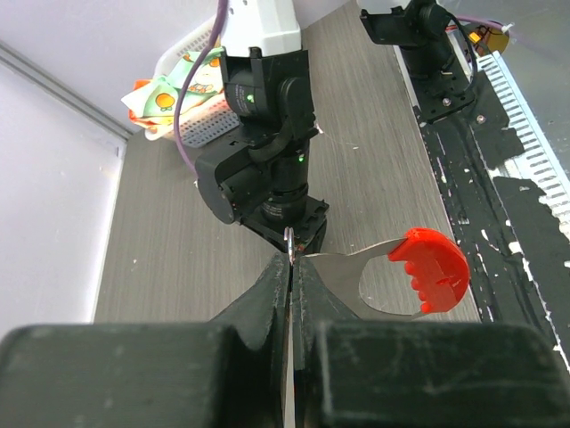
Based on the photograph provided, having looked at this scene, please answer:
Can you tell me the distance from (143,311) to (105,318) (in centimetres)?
11.5

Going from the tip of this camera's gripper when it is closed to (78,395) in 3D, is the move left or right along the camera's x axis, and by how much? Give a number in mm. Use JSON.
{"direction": "left", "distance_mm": 19}

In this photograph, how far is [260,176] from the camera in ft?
1.222

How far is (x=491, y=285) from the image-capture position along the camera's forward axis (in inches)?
15.83

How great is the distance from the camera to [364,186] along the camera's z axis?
54.8 cm

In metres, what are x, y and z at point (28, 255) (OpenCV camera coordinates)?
(-0.499, 0.081, 0.756)

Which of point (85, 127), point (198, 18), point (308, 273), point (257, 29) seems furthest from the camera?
point (85, 127)

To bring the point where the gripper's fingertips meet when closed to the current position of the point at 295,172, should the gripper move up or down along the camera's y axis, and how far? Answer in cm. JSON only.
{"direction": "up", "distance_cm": 6.2}

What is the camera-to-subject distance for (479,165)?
46.4 centimetres

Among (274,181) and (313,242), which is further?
(313,242)

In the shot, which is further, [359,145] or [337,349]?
[359,145]

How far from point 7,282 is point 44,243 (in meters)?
0.105

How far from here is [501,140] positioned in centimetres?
45.9

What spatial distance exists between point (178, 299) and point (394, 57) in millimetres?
544

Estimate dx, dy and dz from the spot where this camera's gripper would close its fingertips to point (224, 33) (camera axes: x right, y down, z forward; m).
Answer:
(-0.056, -0.183, 0.202)

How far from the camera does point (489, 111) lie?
19.06 inches

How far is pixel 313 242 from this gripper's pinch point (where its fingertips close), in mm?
316

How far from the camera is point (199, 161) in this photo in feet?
1.166

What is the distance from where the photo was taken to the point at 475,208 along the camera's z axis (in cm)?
44.6

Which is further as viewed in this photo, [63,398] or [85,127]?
[85,127]

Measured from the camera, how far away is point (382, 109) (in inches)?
23.14

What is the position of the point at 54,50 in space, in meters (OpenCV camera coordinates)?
(-0.502, -0.357, 0.849)

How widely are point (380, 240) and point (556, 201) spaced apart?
19.8cm

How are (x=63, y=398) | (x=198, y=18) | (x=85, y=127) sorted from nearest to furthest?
(x=63, y=398), (x=198, y=18), (x=85, y=127)

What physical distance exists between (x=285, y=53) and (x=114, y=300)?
63.4cm

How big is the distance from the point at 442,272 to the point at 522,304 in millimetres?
263

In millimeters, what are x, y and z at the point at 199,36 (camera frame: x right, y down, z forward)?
(-184, -383, 832)
